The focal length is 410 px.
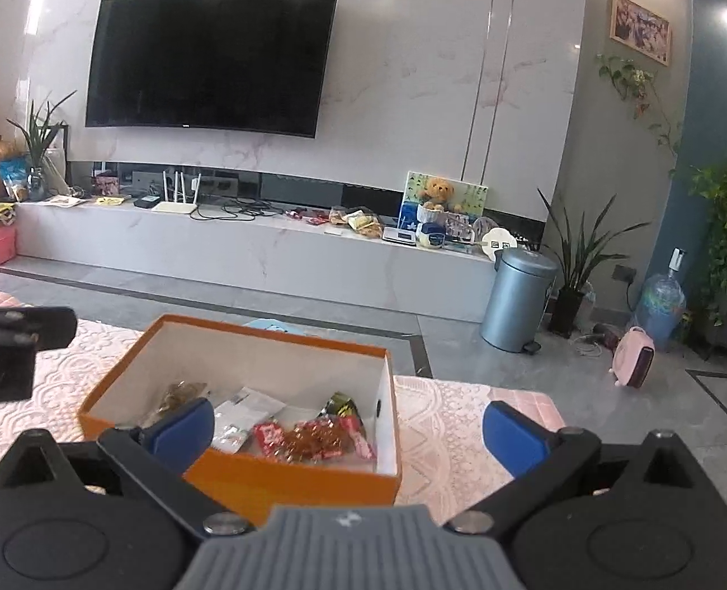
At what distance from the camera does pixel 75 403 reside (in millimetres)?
445

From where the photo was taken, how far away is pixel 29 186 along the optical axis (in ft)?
5.312

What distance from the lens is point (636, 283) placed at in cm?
207.7

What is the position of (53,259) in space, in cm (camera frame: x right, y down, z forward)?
(-157.7, -19.1, 171.4)

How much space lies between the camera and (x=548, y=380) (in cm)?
149.5

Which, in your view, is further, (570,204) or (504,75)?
(570,204)

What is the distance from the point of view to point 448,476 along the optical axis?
46.7 cm

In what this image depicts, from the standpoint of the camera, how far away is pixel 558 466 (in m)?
0.072

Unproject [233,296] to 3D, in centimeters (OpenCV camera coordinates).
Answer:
(-54.5, 0.7, 170.8)

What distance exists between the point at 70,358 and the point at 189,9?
5.486 feet

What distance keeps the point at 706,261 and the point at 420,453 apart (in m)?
2.464

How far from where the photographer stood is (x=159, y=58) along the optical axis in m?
1.508

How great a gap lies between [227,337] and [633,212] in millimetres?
2215

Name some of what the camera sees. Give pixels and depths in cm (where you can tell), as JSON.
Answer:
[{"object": "blue-grey pedal bin", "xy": [521, 299], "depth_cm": 159.3}, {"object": "open orange box", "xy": [300, 480], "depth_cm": 30.9}, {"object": "lace-covered table", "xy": [440, 429]}, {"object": "TV bench", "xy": [255, 251], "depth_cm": 173.4}]

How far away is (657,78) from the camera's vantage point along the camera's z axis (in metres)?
1.602

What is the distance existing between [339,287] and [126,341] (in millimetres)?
1233

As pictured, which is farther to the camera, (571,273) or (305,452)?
(571,273)
